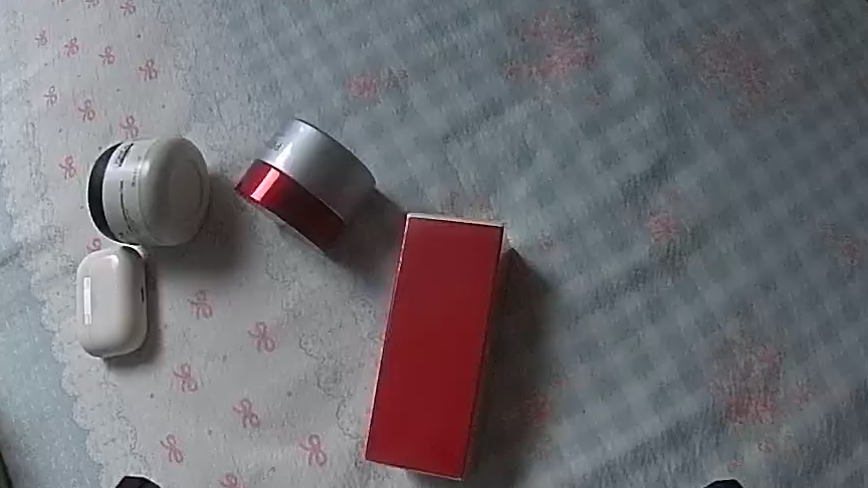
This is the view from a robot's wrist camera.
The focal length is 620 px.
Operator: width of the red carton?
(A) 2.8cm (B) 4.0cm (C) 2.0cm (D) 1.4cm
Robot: (B)
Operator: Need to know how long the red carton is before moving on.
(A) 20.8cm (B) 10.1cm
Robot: (B)
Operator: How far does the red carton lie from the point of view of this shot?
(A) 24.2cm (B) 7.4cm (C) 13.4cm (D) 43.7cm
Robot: (A)
